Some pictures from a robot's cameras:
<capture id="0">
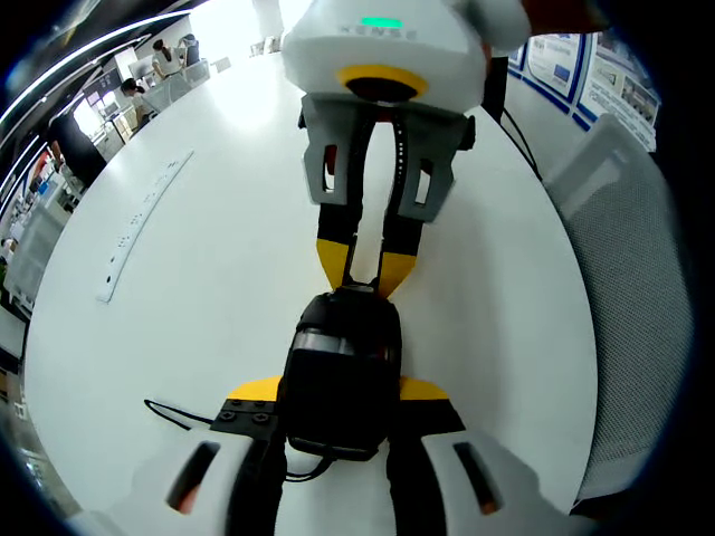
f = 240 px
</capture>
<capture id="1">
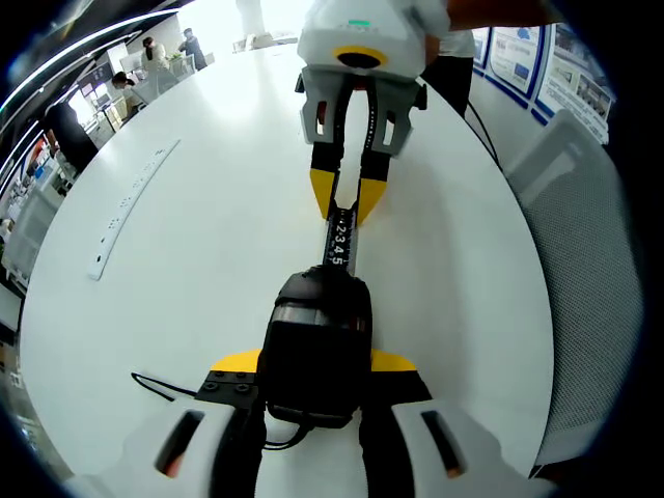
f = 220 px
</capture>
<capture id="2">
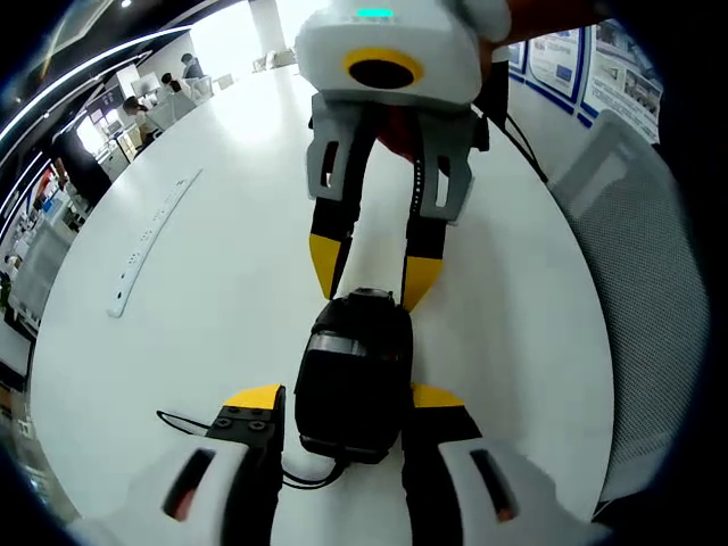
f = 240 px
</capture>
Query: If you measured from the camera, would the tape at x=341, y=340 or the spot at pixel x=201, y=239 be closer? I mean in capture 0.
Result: tape at x=341, y=340
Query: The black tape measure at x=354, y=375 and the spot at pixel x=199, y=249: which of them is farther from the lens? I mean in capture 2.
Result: spot at pixel x=199, y=249
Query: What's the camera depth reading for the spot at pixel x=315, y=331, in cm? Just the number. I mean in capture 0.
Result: 8.7
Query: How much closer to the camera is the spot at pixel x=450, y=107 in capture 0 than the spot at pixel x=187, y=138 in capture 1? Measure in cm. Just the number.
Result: 24.9
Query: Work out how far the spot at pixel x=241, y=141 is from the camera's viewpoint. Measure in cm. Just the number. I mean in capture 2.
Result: 38.6
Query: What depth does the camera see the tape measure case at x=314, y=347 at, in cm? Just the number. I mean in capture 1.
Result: 7.4
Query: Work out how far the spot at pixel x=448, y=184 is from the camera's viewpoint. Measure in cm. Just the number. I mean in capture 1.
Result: 22.9
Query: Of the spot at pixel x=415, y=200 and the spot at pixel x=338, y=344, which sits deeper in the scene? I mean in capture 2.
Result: spot at pixel x=415, y=200
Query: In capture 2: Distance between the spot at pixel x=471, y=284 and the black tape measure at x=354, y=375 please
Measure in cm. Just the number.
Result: 14.9
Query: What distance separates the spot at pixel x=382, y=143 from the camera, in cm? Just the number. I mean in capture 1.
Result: 14.9
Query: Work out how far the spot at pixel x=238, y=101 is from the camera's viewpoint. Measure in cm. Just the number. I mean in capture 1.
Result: 39.1
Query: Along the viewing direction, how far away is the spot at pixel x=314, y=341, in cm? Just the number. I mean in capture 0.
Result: 8.3
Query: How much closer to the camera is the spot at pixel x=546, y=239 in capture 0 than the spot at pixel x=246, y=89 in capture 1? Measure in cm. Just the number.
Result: 24.2
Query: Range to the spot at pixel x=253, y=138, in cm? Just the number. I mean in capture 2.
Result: 38.5
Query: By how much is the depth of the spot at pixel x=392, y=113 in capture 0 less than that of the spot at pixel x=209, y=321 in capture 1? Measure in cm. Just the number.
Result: 5.3
